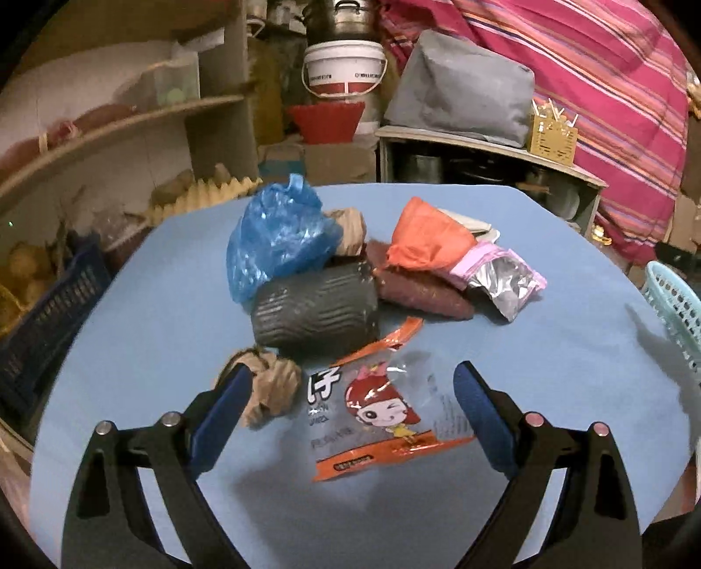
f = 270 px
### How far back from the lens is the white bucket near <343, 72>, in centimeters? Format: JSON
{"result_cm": 69.4}

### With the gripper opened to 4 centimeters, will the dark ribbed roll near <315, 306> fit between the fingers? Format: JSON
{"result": false}

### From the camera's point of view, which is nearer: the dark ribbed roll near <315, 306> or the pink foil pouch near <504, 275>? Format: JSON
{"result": "dark ribbed roll"}

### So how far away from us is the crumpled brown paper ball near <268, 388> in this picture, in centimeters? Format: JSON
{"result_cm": 13.0}

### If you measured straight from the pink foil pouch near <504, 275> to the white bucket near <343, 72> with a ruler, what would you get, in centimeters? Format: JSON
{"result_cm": 89.1}

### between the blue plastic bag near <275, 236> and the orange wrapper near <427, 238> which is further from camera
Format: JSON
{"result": "orange wrapper"}

